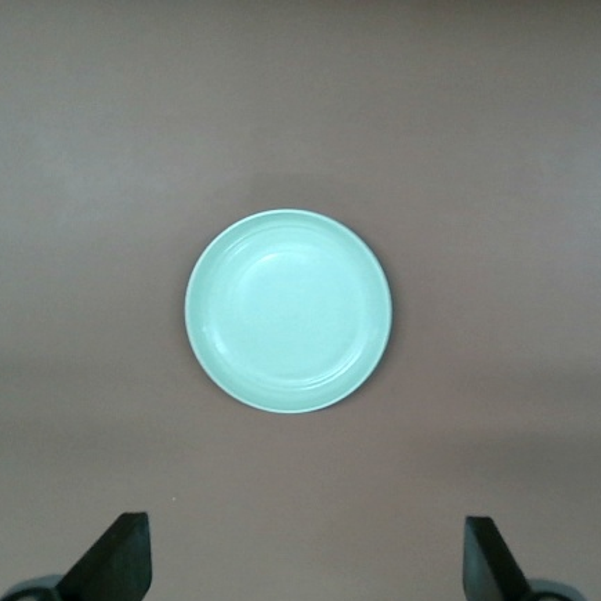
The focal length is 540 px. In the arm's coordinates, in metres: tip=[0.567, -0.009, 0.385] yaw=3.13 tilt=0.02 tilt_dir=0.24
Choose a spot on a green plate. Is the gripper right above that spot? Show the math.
Green plate: pixel (286, 300)
Where the gripper would land: (342, 347)
Error right in the picture ≈ -0.055 m
Error up in the picture ≈ 0.048 m
Picture right, in the arm's axes = (cos(yaw), sin(yaw)) = (cos(3.13), sin(3.13)) = (-1.000, 0.012)
Picture up, in the arm's axes = (-sin(yaw), cos(yaw)) = (-0.012, -1.000)
Move = error right × picture right + error up × picture up = -0.055 × (-1.000, 0.012) + 0.048 × (-0.012, -1.000) = (0.054, -0.049) m
Target = tip + move = (0.567, -0.009) + (0.054, -0.049) = (0.621, -0.058) m
Length of the move = √(0.054² + (-0.049)²) = 0.073 m
Lined up (within 0.02 m)? 0.073 ≥ 0.02, so no
